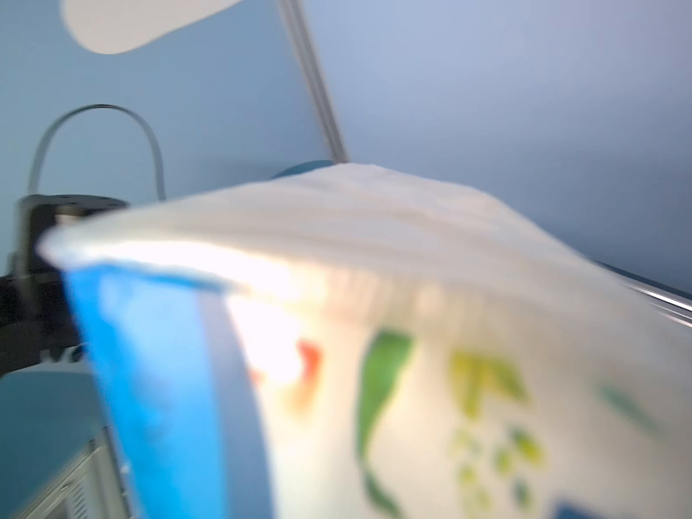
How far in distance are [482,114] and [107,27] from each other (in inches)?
24.79

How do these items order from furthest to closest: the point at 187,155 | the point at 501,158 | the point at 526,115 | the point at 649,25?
the point at 187,155, the point at 501,158, the point at 526,115, the point at 649,25

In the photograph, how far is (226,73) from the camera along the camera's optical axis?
558 mm

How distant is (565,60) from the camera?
325 mm

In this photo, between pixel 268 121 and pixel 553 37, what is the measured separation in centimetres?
51.8

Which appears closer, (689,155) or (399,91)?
(689,155)

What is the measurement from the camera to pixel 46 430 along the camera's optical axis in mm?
581

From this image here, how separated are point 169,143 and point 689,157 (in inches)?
31.45

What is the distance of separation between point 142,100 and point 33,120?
173 mm

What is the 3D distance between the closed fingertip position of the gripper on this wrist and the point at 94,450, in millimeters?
803

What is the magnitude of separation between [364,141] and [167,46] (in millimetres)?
402

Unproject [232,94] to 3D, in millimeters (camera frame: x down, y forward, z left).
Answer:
(-309, 581, 229)

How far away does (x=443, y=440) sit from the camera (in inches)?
2.91

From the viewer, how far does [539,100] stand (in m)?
0.37

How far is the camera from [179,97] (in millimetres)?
553

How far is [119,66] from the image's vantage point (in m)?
0.50

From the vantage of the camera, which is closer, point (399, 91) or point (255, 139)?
point (399, 91)

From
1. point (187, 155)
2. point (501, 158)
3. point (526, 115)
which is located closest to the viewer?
point (526, 115)

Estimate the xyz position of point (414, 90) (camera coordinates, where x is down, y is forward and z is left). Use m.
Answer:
(-0.267, 0.482, -0.116)

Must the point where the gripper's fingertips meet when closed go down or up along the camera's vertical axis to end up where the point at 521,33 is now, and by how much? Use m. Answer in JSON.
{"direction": "up", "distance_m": 0.298}

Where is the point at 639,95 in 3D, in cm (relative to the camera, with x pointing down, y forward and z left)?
(-16.7, 30.3, -32.0)

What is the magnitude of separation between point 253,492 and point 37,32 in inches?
27.95

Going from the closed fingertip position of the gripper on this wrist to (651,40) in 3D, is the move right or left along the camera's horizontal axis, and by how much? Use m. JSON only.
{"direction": "right", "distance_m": 0.296}

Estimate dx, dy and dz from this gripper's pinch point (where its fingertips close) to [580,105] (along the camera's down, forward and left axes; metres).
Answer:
(-0.225, 0.250, -0.287)

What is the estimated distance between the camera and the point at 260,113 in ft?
2.04

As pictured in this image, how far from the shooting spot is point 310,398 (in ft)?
0.22
